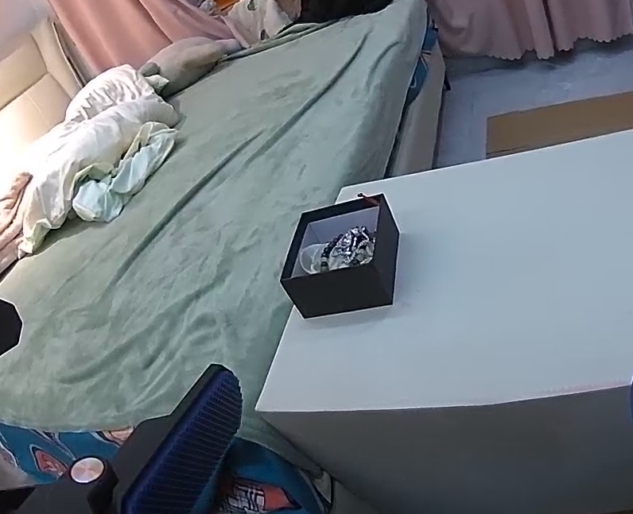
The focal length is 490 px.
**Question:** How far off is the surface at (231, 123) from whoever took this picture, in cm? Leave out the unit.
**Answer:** 124.3

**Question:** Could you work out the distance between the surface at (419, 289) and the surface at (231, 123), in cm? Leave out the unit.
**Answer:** 90.4

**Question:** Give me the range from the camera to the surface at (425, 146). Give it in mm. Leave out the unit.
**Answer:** 1265

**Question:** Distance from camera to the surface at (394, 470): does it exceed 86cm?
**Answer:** No

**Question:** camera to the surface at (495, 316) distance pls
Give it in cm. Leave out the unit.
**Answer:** 42.0

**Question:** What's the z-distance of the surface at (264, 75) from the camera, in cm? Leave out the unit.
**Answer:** 149.4

